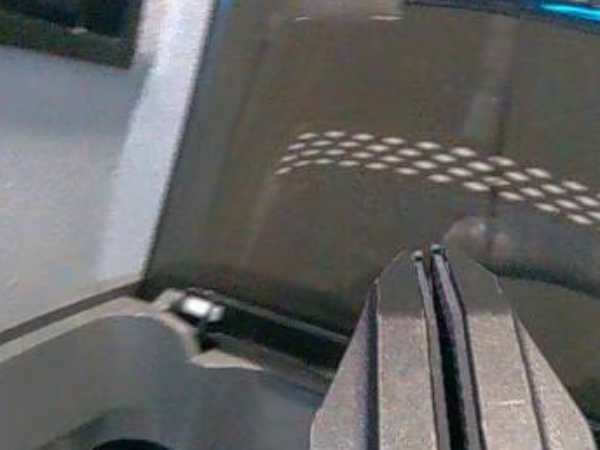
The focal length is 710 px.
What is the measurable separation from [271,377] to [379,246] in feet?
0.369

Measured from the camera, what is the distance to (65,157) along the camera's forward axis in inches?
24.83

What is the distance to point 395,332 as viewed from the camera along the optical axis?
8.6cm

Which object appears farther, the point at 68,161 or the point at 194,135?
the point at 68,161

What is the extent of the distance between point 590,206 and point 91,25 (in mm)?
454

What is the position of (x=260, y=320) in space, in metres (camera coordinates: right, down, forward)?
(-0.027, 0.065, 0.502)

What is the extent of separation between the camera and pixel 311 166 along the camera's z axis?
1.596ft

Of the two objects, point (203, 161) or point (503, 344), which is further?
point (203, 161)

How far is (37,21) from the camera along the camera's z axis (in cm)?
54.4

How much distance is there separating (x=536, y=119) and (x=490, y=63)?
0.044m

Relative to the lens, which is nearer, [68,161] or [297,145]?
[297,145]

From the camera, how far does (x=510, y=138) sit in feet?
1.408

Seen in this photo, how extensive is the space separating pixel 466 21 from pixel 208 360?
279mm

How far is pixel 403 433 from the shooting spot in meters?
0.074

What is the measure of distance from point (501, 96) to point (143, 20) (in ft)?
1.210

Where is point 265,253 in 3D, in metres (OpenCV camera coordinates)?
(-0.023, 0.019, 0.505)

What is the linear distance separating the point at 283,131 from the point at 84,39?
0.720 ft

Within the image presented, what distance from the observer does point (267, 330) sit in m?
0.500

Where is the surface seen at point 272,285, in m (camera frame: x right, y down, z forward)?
(-0.018, 0.042, 0.505)

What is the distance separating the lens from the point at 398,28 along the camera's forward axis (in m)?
0.443

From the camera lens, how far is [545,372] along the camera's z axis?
0.261ft

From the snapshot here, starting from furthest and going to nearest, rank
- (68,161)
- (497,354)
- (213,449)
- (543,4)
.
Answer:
(68,161) → (213,449) → (543,4) → (497,354)

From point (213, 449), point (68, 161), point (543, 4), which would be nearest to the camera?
point (543, 4)
